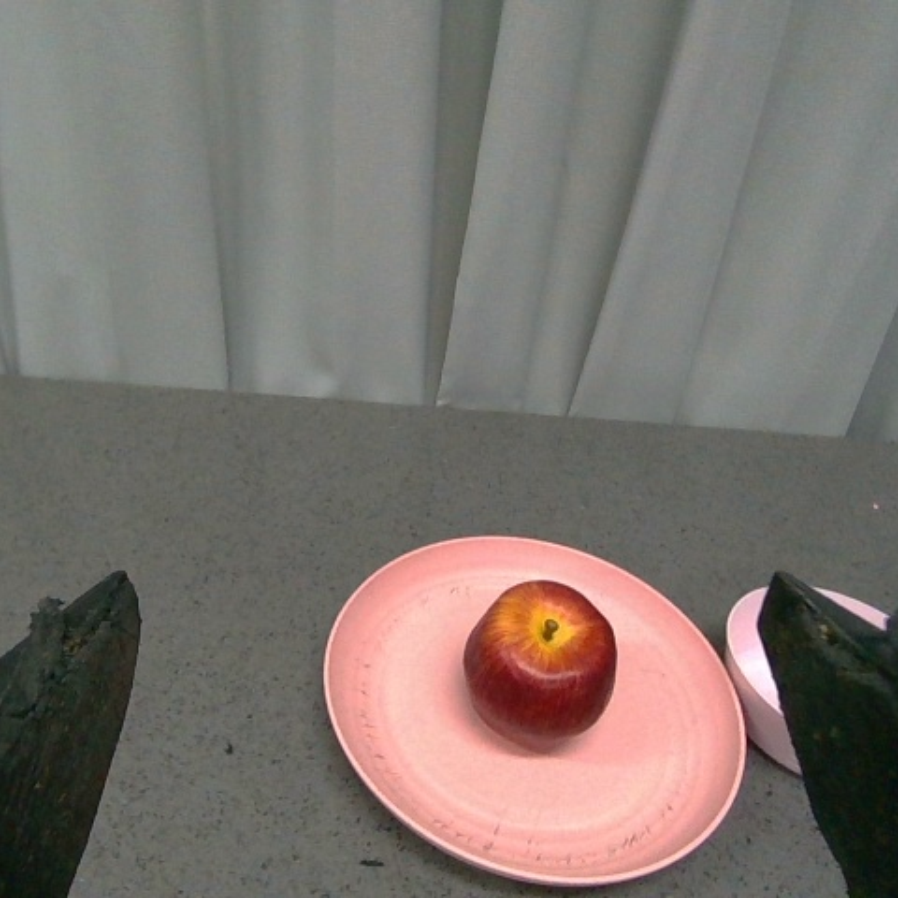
How far to go forward till I'm level with the salmon-pink plate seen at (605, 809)? Answer in millimeters. No need to be exact. Digits only.
158
Estimate the left/right move needed to align the gripper with the salmon-pink plate. Answer in millimeters. No need to be exact. Digits only. Use signs: + is right.
+108
Quick sanity check: is the apple closer than 700 mm to the end effector tips?
yes
Would you say the end effector should go up or down, in its camera view, to point directly at the salmon-pink plate?
down
